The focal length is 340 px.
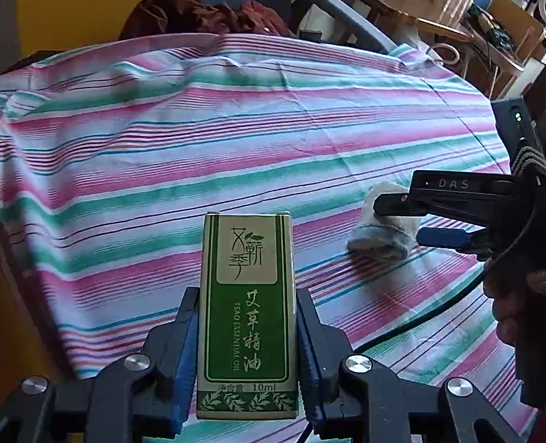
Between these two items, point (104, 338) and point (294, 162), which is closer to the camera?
point (104, 338)

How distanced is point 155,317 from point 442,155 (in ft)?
1.382

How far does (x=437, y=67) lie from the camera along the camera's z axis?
26.27 inches

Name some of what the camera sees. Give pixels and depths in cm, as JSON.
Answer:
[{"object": "striped cloth", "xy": [191, 128], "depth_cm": 32.6}, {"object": "cluttered desk", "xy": [415, 11], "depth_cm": 88.1}]

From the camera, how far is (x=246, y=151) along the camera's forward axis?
330 mm

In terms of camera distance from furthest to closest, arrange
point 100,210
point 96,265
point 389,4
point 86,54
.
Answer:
point 389,4 → point 86,54 → point 100,210 → point 96,265

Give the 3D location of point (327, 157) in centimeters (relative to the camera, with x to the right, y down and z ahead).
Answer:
(5.9, -6.8, 36.1)

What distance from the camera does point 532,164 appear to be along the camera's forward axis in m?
0.176

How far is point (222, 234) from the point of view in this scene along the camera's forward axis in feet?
0.388

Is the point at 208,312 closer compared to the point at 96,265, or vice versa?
the point at 208,312

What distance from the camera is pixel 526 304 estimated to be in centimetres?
17.2

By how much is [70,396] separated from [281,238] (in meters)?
0.083

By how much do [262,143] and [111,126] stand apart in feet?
0.502

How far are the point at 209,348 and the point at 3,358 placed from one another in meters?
0.174

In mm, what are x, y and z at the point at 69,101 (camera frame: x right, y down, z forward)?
(-207, -122, 292)

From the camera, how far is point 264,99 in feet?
1.267

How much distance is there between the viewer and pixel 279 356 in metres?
0.101

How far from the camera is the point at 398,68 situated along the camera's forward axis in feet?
1.923
